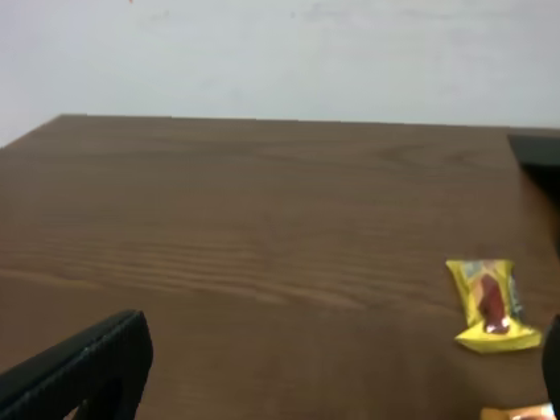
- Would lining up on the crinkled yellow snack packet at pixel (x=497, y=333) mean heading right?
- yes
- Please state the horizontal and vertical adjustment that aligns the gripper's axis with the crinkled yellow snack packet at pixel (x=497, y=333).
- 98 millimeters right, then 134 millimeters down
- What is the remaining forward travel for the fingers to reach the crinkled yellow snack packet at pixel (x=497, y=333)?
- 132 millimeters
